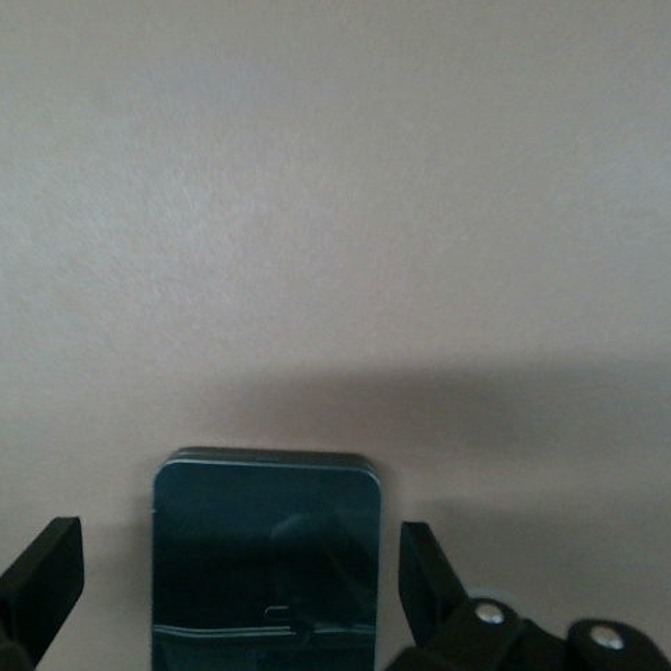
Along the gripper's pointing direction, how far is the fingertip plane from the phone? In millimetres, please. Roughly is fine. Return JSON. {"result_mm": 7}
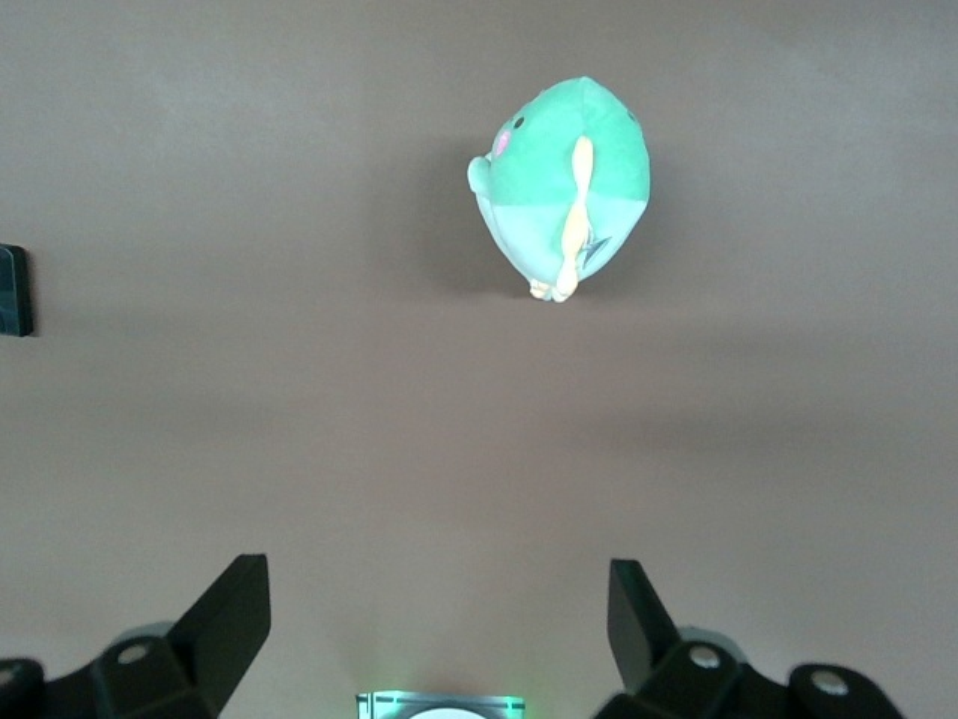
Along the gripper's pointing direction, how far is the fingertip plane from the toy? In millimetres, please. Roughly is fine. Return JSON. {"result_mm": 193}
